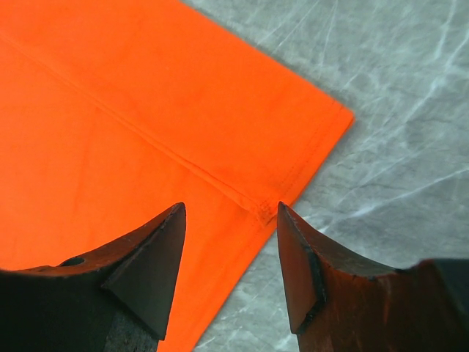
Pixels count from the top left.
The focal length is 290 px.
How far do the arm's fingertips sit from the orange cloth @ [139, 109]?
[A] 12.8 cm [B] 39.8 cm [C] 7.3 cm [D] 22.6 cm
A
